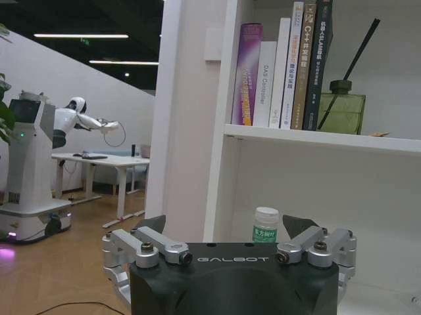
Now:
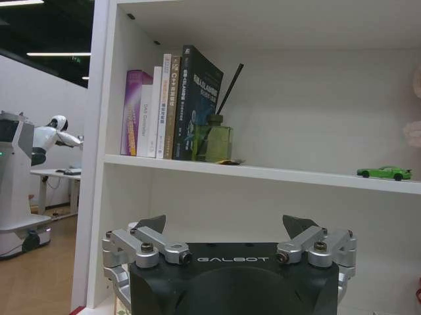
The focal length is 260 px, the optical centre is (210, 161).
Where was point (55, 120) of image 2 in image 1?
[74, 102]
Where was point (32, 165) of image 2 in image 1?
[53, 147]
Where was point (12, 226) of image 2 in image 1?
[35, 210]
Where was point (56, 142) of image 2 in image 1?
[75, 125]
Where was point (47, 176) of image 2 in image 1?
[64, 160]
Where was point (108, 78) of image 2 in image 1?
[231, 29]
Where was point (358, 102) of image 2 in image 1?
out of view
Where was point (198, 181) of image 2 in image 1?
[297, 161]
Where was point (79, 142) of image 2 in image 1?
[100, 124]
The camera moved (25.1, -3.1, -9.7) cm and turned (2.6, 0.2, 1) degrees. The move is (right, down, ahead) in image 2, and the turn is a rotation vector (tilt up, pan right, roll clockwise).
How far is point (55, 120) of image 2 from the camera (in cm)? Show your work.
Same point in image 1: (74, 102)
Lens distortion: small
With the camera's turn undone = (74, 102) rotated by (-2.6, -0.2, -1) degrees = (73, 117)
Parallax in x = 73 − 55 = 18 px
Pixels from centre = 73 − 210 = -137 px
Depth = (focal length × move right − pixels from centre × move ahead) / parallax = (260 × 25.1 − (-137) × (-9.7)) / 18 = (6526 − 1328.9) / 18 = 5197.1 / 18 = 288.7 cm
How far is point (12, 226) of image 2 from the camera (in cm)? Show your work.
Same point in image 1: (35, 210)
Lens distortion: small
With the camera's turn undone = (35, 210) rotated by (-2.6, -0.2, -1) degrees = (33, 226)
Parallax in x = 33 − 12 = 21 px
Pixels from centre = 33 − 210 = -177 px
Depth = (focal length × move right − pixels from centre × move ahead) / parallax = (260 × 25.1 − (-177) × (-9.7)) / 21 = (6526 − 1716.9) / 21 = 4809.1 / 21 = 229.0 cm
